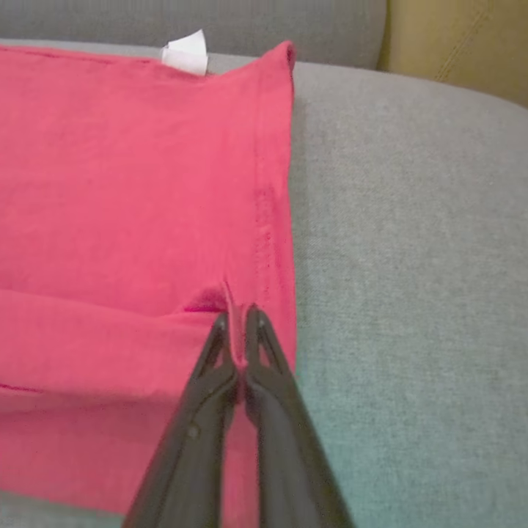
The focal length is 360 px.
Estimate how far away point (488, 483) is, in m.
0.141
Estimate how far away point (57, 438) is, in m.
0.123
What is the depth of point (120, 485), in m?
0.121
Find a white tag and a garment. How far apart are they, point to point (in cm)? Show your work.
White tag: pixel (186, 50), depth: about 21.5 cm
Garment: pixel (39, 193), depth: about 15.9 cm
Offset across the image: about 11.7 cm
Depth offset = 21.5 - 15.9 = 5.6 cm
Distance = sqrt(offset across the image^2 + depth offset^2) = sqrt(11.7^2 + 5.6^2) = 13.0 cm
